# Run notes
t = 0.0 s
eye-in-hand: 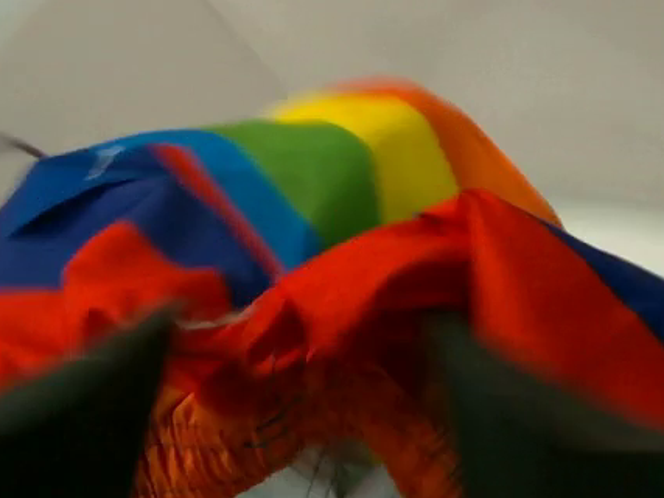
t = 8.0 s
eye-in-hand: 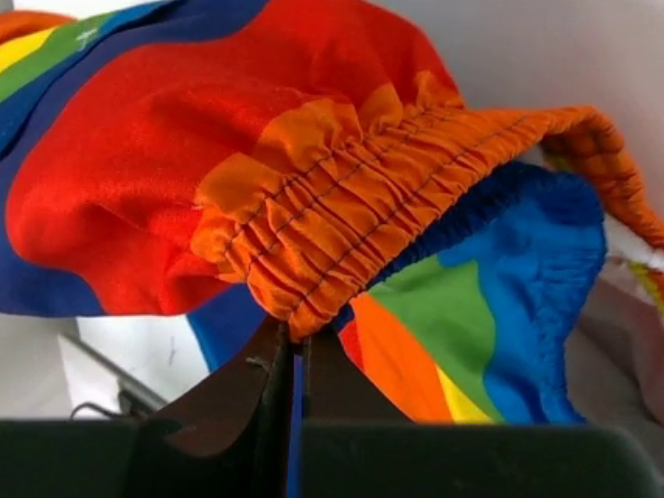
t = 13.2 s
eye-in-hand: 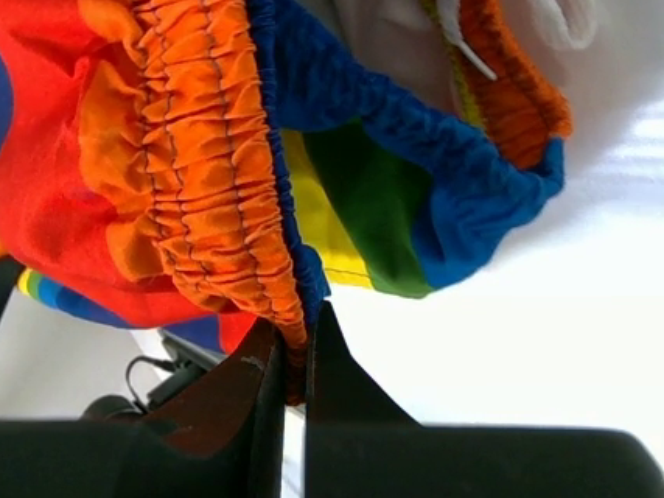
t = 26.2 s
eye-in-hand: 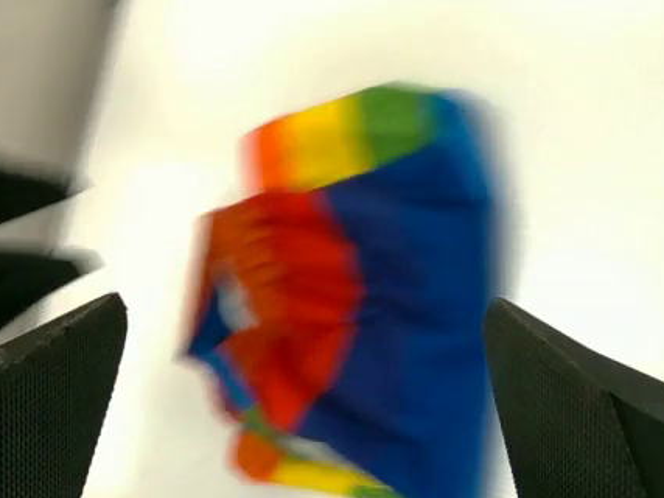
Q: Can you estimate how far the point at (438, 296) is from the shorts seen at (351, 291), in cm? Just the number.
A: 7.8
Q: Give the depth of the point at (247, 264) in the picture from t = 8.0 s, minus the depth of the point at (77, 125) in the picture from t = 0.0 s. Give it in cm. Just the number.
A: -62.2
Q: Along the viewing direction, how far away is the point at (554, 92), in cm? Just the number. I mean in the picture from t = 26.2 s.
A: 47.0
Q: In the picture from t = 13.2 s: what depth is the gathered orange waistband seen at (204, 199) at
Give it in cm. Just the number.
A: 11.5
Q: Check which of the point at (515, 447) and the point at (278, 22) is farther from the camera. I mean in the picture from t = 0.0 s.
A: point at (278, 22)
